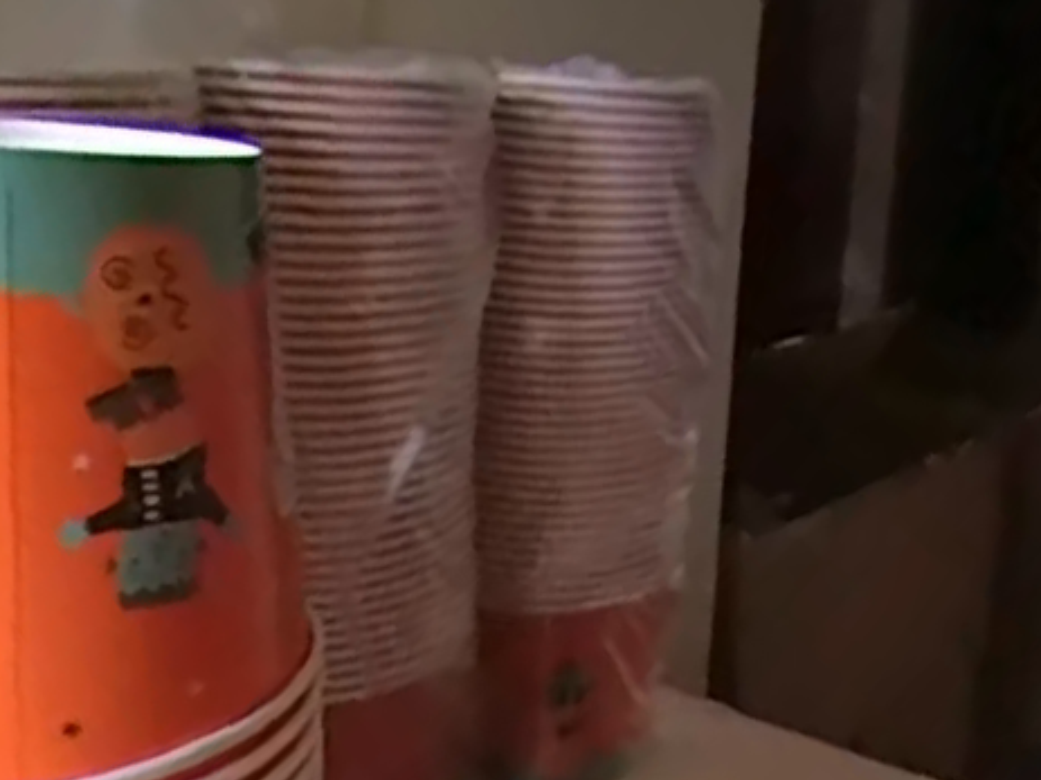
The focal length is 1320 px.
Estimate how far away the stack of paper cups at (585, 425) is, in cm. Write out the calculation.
Opposite edges: (615, 78), (571, 779)
True size ≈ 39.2 cm
Size in pixels = √((615 − 571)² + (779 − 78)²) = 702 px
Distance from the camera = focal length × true size ÷ size in pixels = 1320 × 39.2 ÷ 702 = 73.7 cm
